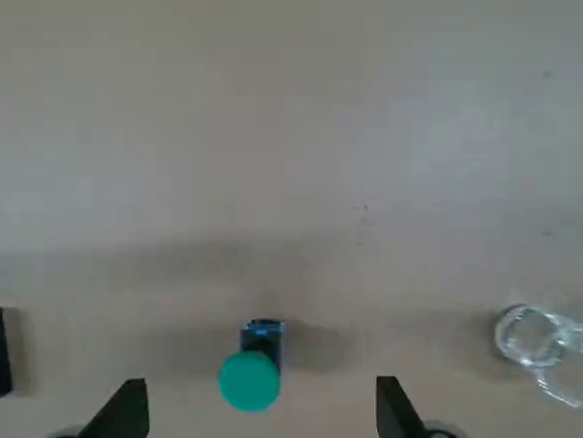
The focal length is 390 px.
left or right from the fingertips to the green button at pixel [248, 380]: left
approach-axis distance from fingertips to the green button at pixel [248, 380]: 3 inches
